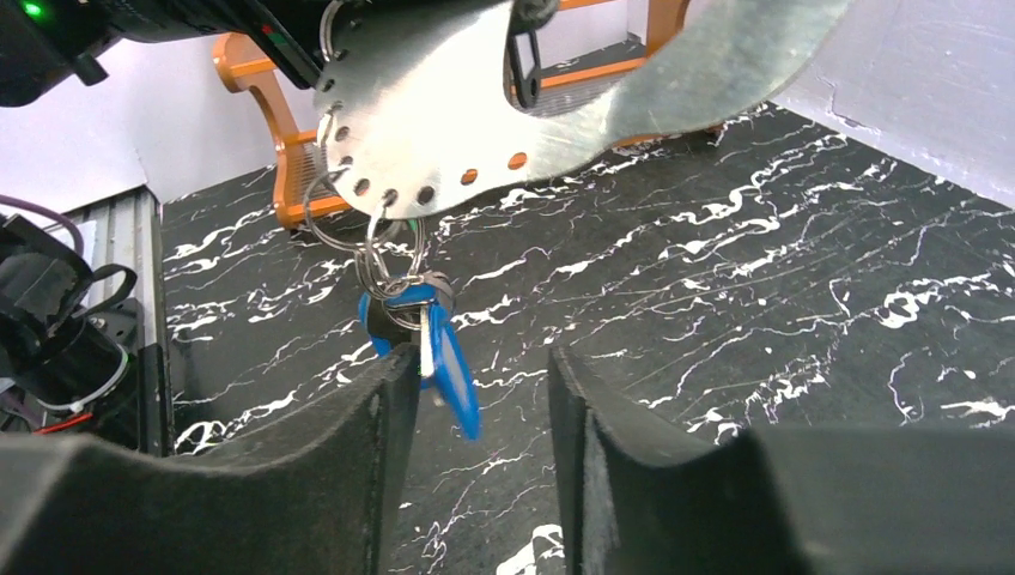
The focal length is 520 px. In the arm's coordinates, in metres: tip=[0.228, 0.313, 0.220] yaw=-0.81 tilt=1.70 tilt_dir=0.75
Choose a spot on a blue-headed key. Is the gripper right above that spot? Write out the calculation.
Blue-headed key: at (445, 359)
Spot straight below the gripper: (481, 354)
Error right in the picture ≈ -0.006 m
Error up in the picture ≈ -0.014 m
Picture right, in the arm's axes = (cos(yaw), sin(yaw)) = (cos(-0.81), sin(-0.81)) = (0.689, -0.724)
Picture up, in the arm's axes = (-sin(yaw), cos(yaw)) = (0.724, 0.689)
Move = error right × picture right + error up × picture up = -0.006 × (0.689, -0.724) + (-0.014) × (0.724, 0.689) = (-0.014, -0.005) m
New position = tip + move = (0.228, 0.313) + (-0.014, -0.005) = (0.214, 0.308) m
Distance to move = √((-0.014)² + (-0.005)²) = 0.015 m
Lined up (within 0.02 m)? 0.015 < 0.02, so yes
